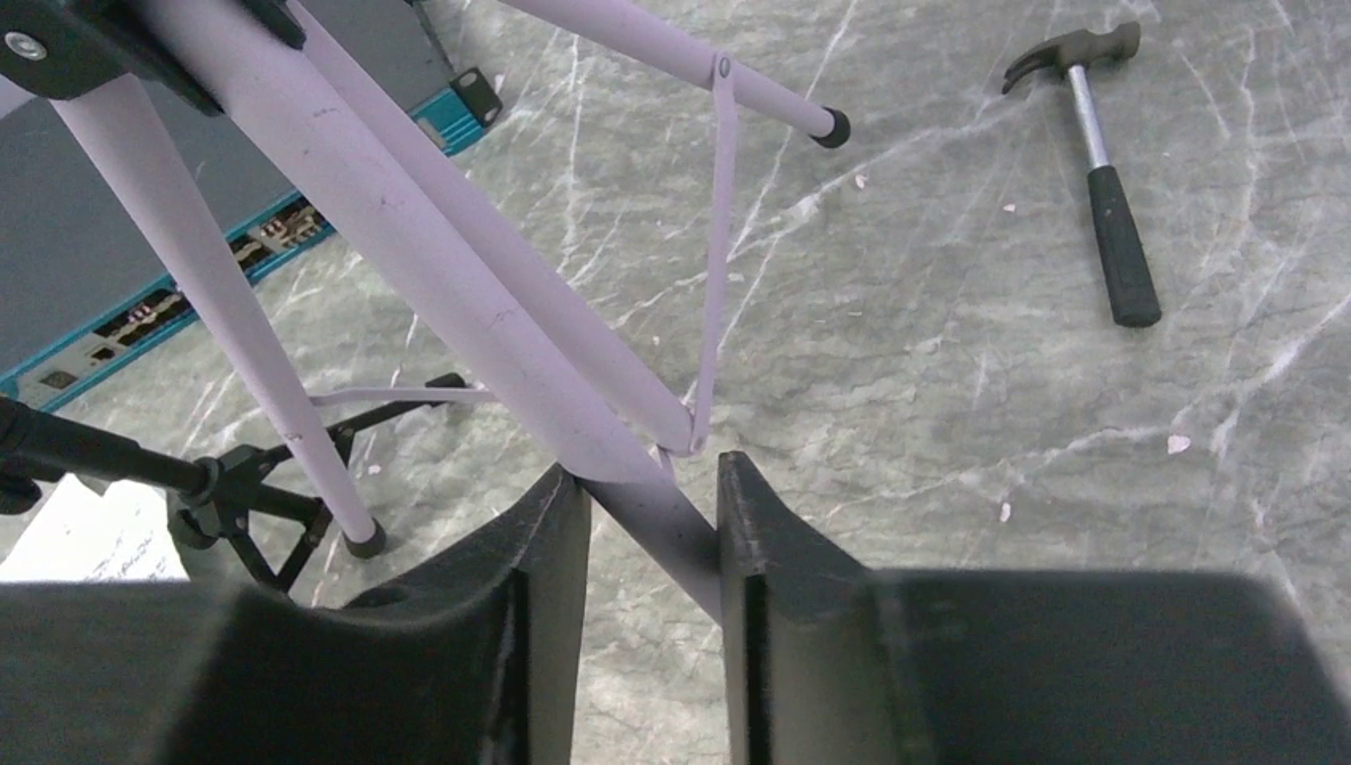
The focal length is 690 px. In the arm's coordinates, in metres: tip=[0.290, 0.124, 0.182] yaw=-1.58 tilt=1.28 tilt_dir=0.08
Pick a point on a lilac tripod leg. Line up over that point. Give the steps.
Lilac tripod leg: pixel (480, 305)
Where the gripper would land: (661, 466)
Offset right in the picture ≈ -0.010 m
Offset up in the picture ≈ 0.012 m
Picture right, in the arm's axes = (cos(yaw), sin(yaw)) = (cos(-1.58), sin(-1.58)) = (-0.009, -1.000)
Picture up, in the arm's axes = (-sin(yaw), cos(yaw)) = (1.000, -0.009)
Move = offset right × picture right + offset up × picture up = -0.010 × (-0.009, -1.000) + 0.012 × (1.000, -0.009) = (0.012, 0.010) m
New position = tip + move = (0.290, 0.124) + (0.012, 0.010) = (0.302, 0.134) m
Length of the move = √(0.012² + 0.010²) = 0.016 m
Lined up before the move (within 0.02 m)? 0.016 < 0.02, so yes
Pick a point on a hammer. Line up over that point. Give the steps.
Hammer: pixel (1101, 177)
Where the gripper would land: (661, 466)
Offset right in the picture ≈ 0.157 m
Offset up in the picture ≈ 0.172 m
Picture right, in the arm's axes = (cos(yaw), sin(yaw)) = (cos(-1.58), sin(-1.58)) = (-0.009, -1.000)
Picture up, in the arm's axes = (-sin(yaw), cos(yaw)) = (1.000, -0.009)
Move = offset right × picture right + offset up × picture up = 0.157 × (-0.009, -1.000) + 0.172 × (1.000, -0.009) = (0.171, -0.159) m
New position = tip + move = (0.290, 0.124) + (0.171, -0.159) = (0.461, -0.035) m
Length of the move = √(0.171² + (-0.159)²) = 0.233 m
Lined up before the move (within 0.02 m)? 0.233 ≥ 0.02, so no
